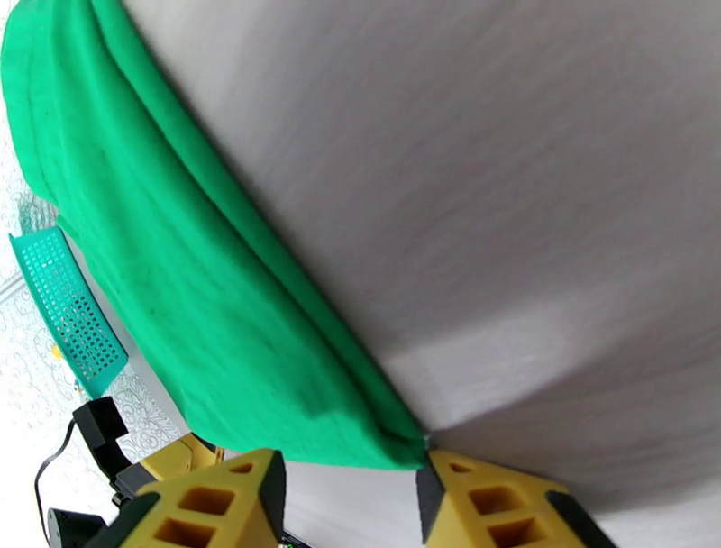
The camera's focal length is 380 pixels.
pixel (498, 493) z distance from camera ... 6.9cm
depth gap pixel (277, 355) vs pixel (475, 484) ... 2.4cm
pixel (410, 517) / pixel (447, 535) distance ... 8.0cm
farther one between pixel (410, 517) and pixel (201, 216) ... Pixel (410, 517)
